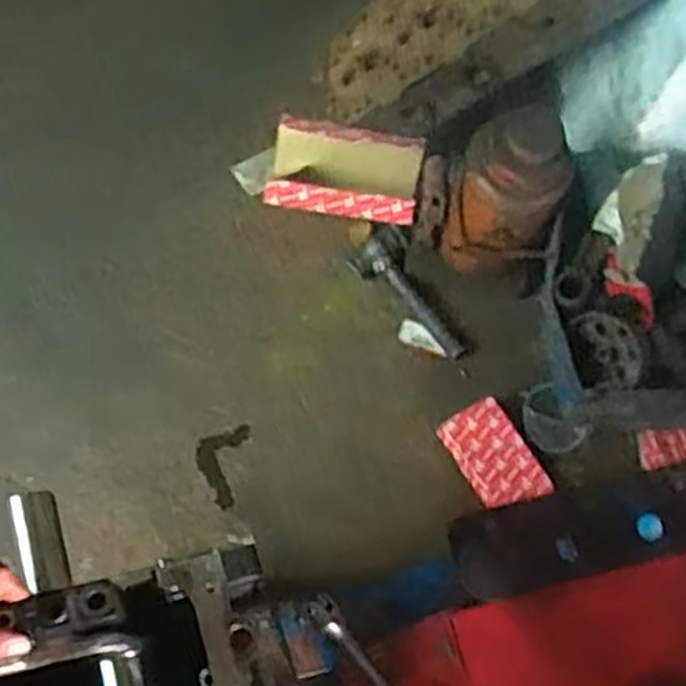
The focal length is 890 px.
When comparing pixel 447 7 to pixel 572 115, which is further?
pixel 572 115

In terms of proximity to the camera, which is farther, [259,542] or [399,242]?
[399,242]

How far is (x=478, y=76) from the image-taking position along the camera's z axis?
134.3cm

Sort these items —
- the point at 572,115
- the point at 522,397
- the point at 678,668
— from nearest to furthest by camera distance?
1. the point at 678,668
2. the point at 522,397
3. the point at 572,115

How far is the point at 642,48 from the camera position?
50.68 inches

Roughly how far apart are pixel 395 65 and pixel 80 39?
55.5 centimetres

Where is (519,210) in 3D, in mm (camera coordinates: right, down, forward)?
(230, -164, 1265)

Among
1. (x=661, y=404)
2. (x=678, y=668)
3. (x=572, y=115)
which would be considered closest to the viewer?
(x=678, y=668)

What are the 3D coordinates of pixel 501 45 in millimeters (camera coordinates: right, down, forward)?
(202, -376, 1295)

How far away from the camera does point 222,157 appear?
5.126 ft

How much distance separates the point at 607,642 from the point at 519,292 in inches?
35.96

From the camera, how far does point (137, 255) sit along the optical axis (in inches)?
59.57

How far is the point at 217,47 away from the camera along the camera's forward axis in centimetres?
161.0

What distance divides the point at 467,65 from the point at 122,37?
62.1cm

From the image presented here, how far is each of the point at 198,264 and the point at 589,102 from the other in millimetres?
639

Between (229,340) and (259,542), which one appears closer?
(259,542)

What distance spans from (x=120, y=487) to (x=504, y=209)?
0.664m

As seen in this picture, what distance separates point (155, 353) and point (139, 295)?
119 millimetres

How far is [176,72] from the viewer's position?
1.606 m

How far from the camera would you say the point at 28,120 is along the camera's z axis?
1.580 m

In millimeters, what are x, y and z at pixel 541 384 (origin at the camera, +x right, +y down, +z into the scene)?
(295, 72, 1385)

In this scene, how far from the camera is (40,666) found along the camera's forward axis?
58.4cm

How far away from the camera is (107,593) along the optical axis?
0.592 metres
